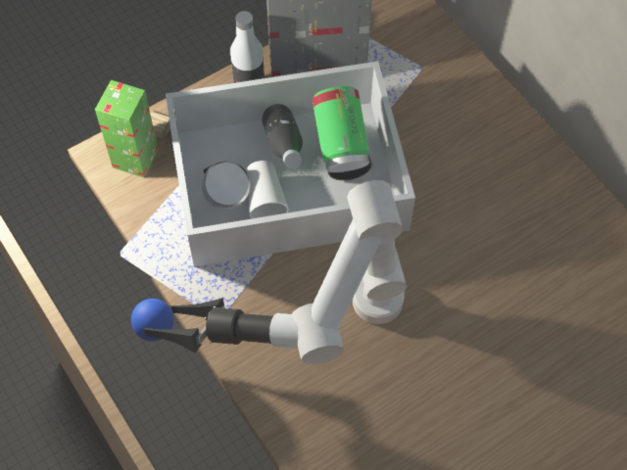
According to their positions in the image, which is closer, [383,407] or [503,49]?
[383,407]

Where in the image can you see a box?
(127, 128)

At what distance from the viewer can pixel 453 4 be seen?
2326mm

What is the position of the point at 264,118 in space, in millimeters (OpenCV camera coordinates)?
(-93, -219, 2097)

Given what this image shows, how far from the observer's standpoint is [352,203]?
167.7 cm

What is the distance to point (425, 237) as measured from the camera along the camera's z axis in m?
2.037

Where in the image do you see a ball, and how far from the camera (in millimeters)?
[152,317], 1807 millimeters

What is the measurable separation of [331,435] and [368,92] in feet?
2.216

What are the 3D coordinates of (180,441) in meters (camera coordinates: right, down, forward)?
(-0.324, 0.503, 2.714)

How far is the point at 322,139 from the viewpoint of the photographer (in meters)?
1.958

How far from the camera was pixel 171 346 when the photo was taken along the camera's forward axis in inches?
111.50

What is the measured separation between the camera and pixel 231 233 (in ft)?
6.316

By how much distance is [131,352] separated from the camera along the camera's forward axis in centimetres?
282.3

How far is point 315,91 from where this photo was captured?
2.105m

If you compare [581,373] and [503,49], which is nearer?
[581,373]

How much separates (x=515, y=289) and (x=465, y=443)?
30.3cm

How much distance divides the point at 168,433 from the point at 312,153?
0.950m

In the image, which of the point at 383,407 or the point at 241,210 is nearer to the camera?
the point at 383,407

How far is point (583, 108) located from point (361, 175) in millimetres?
438
